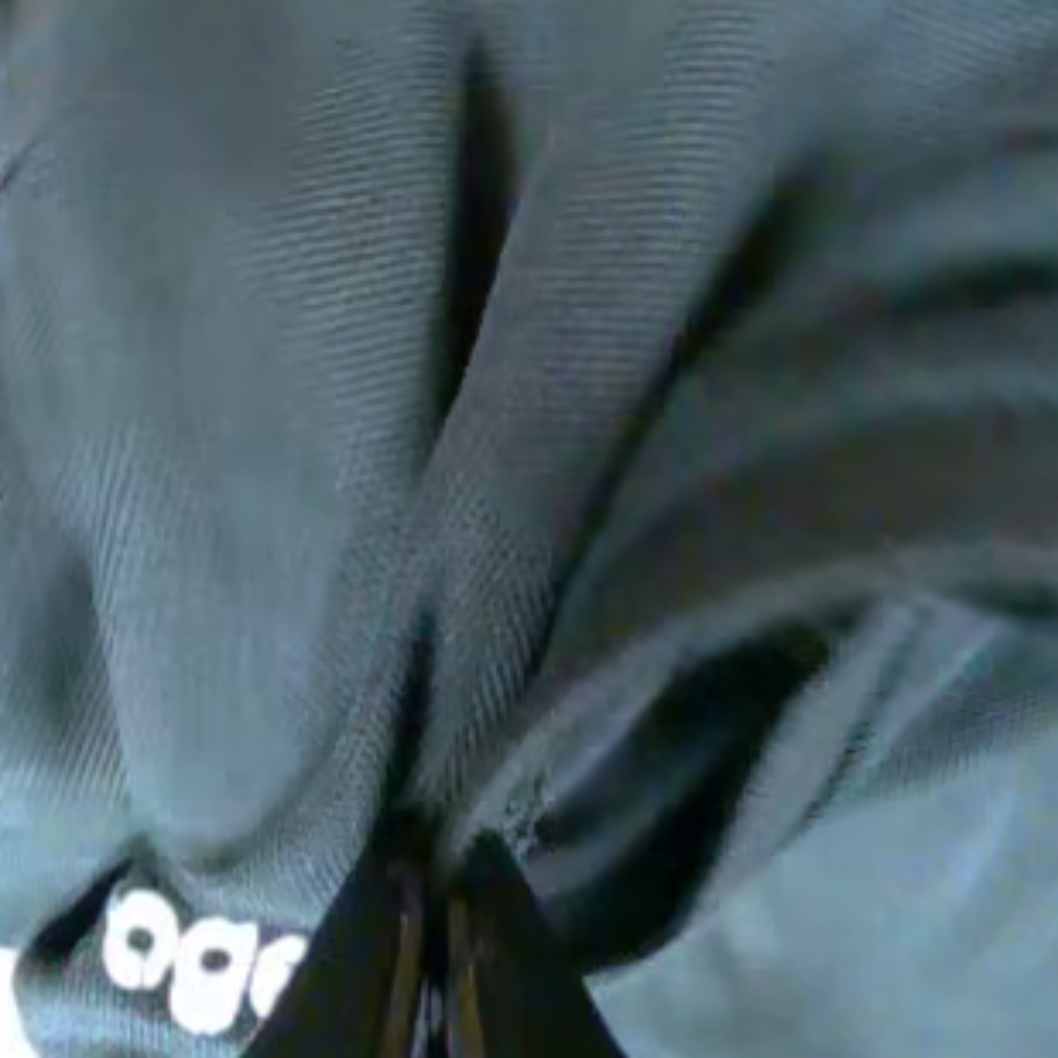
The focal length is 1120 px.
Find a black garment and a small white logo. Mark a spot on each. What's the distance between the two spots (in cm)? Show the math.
Black garment: pixel (570, 344), depth ≈ 11.9 cm
Small white logo: pixel (207, 970), depth ≈ 13.5 cm
Gap in the image plane ≈ 8.6 cm
Depth gap = 13.5 - 11.9 = 1.6 cm
Straight-line distance = sqrt(gap in the image plane^2 + depth gap^2) = sqrt(8.6^2 + 1.6^2) = 8.7 cm
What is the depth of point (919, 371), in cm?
12.6
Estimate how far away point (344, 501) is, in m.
0.120
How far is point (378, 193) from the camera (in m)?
0.116
